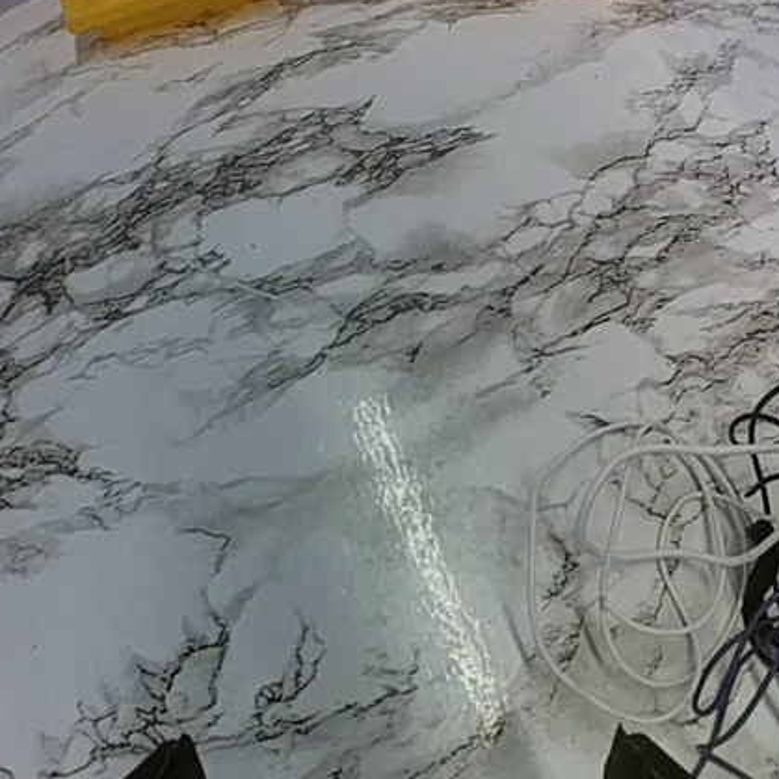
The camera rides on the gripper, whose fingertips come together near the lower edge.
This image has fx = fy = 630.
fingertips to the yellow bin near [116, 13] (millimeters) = 367
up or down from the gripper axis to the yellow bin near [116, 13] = up
